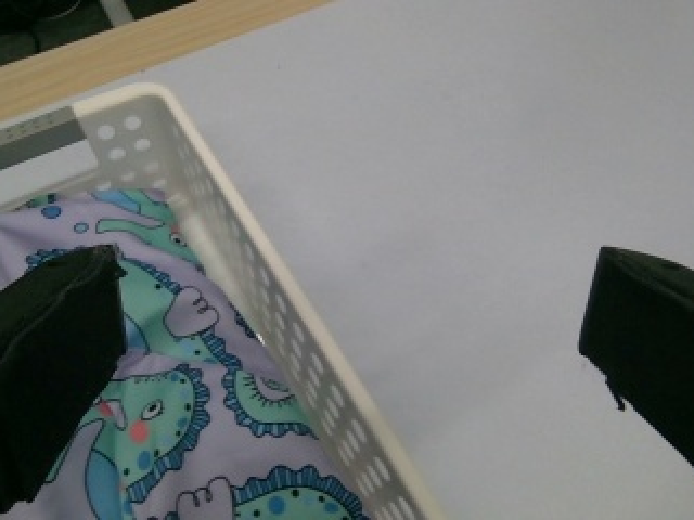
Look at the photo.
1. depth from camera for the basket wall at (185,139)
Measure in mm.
221 mm from the camera.
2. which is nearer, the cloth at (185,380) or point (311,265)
the cloth at (185,380)
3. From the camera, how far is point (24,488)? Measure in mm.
Roughly 60 mm.
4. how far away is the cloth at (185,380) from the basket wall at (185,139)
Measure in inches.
Roughly 4.4 in in a straight line.
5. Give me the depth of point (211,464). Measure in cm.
That's 17.5 cm.
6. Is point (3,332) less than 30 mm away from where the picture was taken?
No
